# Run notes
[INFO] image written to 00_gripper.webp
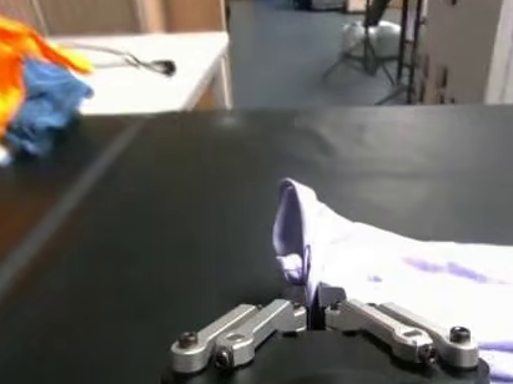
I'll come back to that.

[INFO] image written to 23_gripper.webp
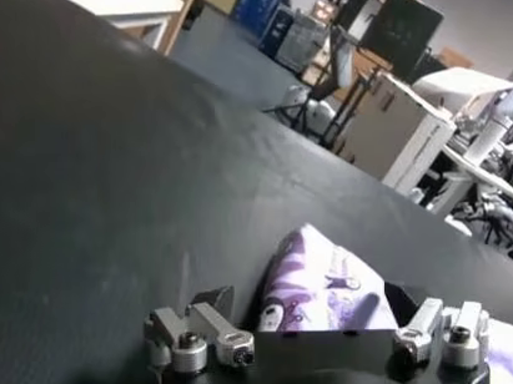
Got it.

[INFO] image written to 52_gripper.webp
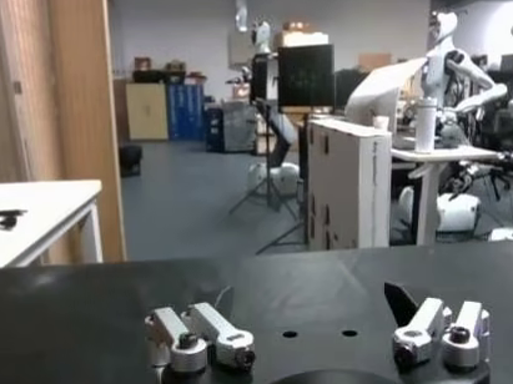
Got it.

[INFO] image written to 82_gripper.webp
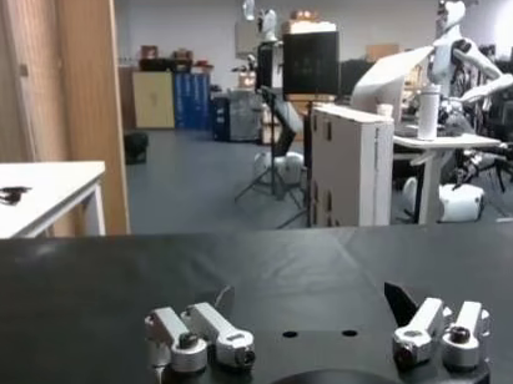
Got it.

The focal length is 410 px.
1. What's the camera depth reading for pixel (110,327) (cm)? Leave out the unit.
40.0
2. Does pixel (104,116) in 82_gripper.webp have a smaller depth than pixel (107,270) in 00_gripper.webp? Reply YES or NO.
NO.
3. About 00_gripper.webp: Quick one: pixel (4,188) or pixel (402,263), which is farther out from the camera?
pixel (4,188)
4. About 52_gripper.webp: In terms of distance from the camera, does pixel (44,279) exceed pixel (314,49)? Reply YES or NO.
NO.
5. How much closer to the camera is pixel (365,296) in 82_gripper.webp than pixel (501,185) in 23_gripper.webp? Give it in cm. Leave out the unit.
93.9
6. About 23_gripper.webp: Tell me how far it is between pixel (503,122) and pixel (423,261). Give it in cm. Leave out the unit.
112.7
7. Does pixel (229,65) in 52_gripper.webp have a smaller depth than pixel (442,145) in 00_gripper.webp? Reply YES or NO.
NO.
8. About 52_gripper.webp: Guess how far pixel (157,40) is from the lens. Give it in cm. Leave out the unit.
705.6
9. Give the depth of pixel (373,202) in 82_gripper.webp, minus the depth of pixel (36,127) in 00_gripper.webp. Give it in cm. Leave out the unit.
82.3
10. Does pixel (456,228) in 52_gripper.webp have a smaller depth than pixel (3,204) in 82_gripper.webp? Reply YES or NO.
NO.
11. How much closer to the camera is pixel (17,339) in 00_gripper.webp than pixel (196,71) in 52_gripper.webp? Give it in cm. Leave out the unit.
685.0
